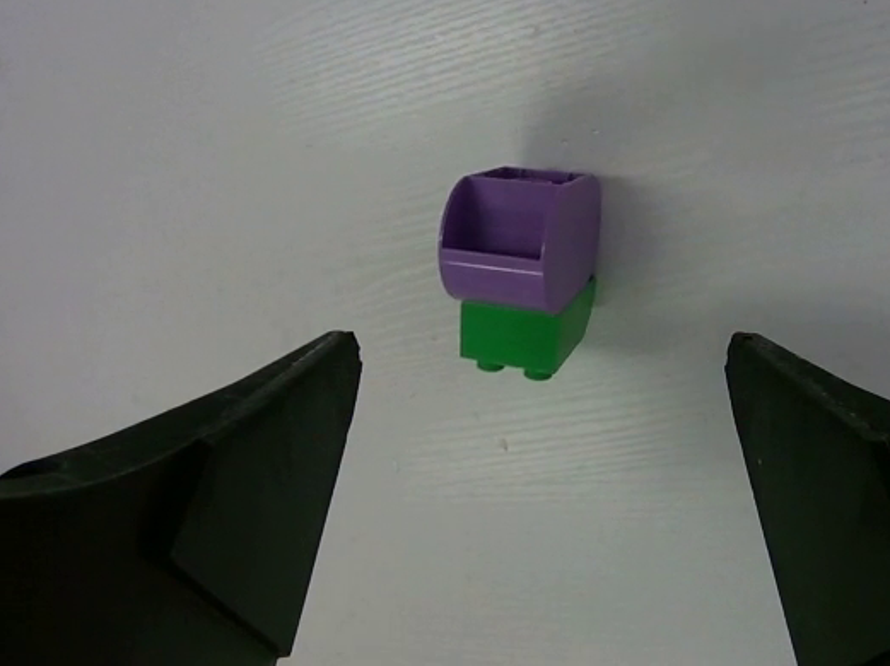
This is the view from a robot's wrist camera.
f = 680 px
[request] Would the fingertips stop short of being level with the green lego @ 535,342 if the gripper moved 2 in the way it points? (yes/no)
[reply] No
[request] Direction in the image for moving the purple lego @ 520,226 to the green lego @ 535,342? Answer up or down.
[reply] Down
